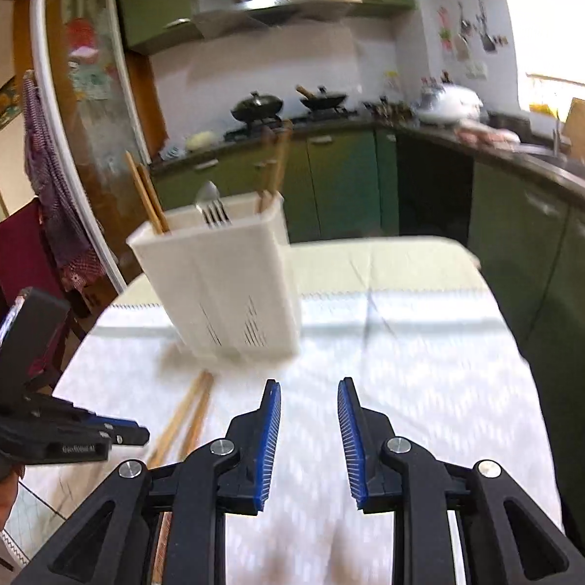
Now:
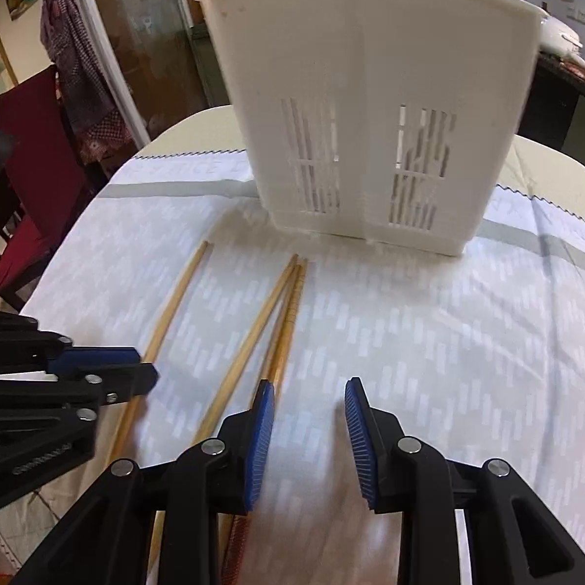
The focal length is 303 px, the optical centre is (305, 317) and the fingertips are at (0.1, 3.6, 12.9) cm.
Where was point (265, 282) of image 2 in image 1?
[187, 387]
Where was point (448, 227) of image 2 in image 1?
[280, 342]
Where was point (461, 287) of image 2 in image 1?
[293, 372]
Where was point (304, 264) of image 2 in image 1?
[209, 374]
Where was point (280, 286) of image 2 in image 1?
[195, 388]
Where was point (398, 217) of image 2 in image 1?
[252, 341]
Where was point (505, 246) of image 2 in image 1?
[332, 340]
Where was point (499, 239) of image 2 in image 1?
[328, 336]
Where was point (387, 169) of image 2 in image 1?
[239, 321]
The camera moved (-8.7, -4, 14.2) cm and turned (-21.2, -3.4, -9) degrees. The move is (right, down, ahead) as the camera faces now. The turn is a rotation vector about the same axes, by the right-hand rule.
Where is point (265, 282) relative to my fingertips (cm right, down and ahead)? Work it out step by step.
Same point in image 1: (187, 387)
Lens distortion: too large to triangulate
Estimated depth ≈ 18.1 cm
Right of the camera = (x - centre x) × depth / focal length = (265 - 305) × 18.1 / 303 = -2.4 cm
Down from the camera = (y - centre y) × depth / focal length = (282 - 317) × 18.1 / 303 = -2.1 cm
From the fingertips = (right, down, depth) - fingertips = (-2.4, -2.1, 18.1) - (0.1, 3.6, 12.9) = (-2.5, -5.7, 5.2) cm
Between the fingers? no
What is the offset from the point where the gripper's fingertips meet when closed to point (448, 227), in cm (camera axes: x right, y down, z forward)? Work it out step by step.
Same point in image 1: (280, 342)
Lens distortion: too large to triangulate
Estimated depth ≈ 15.3 cm
Right of the camera ≈ 8.2 cm
Down from the camera ≈ -5.2 cm
From the fingertips = (right, down, depth) - fingertips = (8.2, -5.2, 15.3) - (0.1, 3.6, 12.9) = (8.1, -8.8, 2.4) cm
Between the fingers? no
